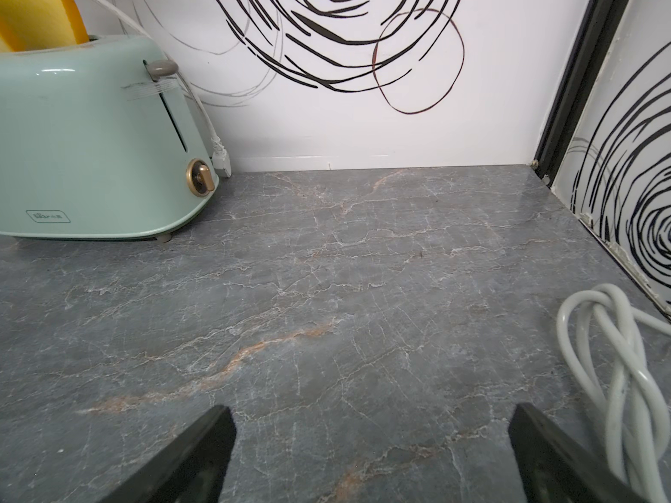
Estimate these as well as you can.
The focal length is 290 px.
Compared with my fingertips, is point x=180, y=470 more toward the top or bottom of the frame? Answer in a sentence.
Point x=180, y=470 is closer to the bottom edge than the fingertips.
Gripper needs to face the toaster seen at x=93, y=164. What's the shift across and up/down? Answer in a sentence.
Relative to where the gripper currently aims, the toaster seen at x=93, y=164 lies 24.7 centimeters to the left and 4.1 centimeters up.
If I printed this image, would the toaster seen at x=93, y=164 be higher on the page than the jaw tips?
Yes.
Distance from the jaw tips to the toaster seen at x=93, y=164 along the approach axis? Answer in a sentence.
The gripper's remaining advance to be level with the toaster seen at x=93, y=164 is 19.3 centimeters.
